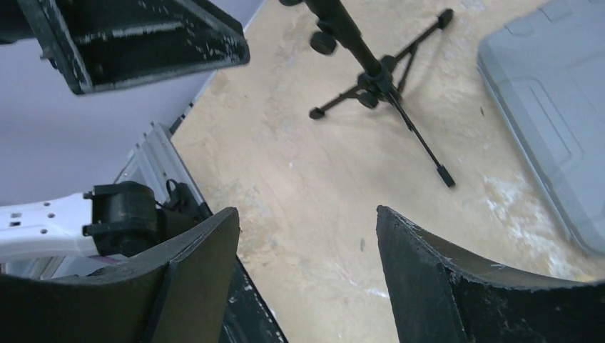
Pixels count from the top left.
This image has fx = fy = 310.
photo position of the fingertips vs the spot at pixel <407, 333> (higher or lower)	higher
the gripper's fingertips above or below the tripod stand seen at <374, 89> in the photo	below
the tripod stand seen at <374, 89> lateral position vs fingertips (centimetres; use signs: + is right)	6.8
